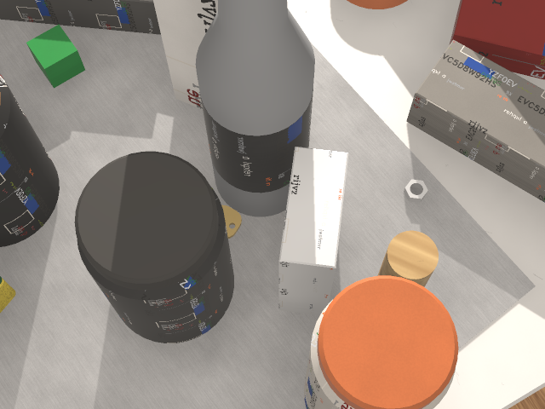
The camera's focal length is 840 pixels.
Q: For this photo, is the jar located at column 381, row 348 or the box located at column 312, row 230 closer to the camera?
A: The jar, it seems.
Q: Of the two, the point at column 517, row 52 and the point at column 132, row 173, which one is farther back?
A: Farther: the point at column 517, row 52
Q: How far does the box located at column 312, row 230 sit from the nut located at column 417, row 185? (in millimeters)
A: Straight line: 135 millimeters.
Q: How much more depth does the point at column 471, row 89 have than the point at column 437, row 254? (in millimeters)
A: Approximately 85 millimeters.
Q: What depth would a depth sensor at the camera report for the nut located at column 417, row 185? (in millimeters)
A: Depth: 542 millimeters.
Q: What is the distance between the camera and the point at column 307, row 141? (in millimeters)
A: It's 484 millimeters away.
